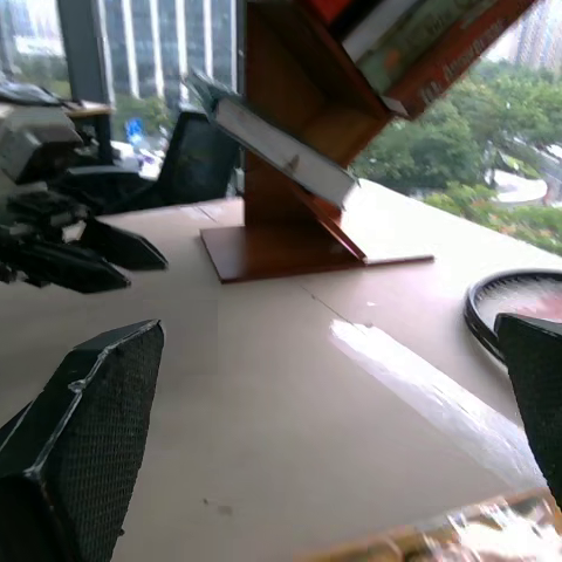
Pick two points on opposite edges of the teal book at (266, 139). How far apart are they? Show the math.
Real size ≈ 3.3 cm
Edges: (257, 153), (276, 127)
Apparent size = √((276 - 257)² + (153 - 127)²) = 32 px
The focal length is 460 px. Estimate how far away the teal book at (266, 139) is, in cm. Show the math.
Depth = focal length · real size / apparent size = 460 · 3.3 / 32 = 47.4 cm
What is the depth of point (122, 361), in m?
0.081
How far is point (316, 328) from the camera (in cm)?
45.5
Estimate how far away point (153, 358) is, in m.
0.096
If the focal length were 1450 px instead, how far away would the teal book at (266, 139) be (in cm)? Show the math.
Depth = focal length · real size / apparent size = 1450 · 3.3 / 32 = 149.5 cm
